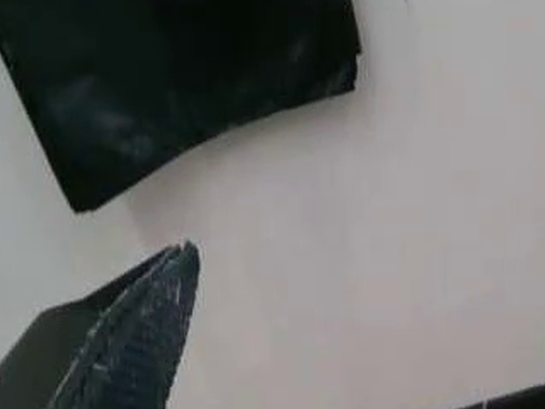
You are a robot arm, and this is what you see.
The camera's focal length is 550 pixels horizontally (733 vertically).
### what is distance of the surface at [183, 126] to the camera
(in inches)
23.3 in

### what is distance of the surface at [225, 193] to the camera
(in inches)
25.0 in

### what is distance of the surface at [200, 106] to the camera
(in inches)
23.2 in

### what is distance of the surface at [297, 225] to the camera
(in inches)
25.1 in

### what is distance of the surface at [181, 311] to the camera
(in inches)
4.4 in

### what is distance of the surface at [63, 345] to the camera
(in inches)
3.4 in

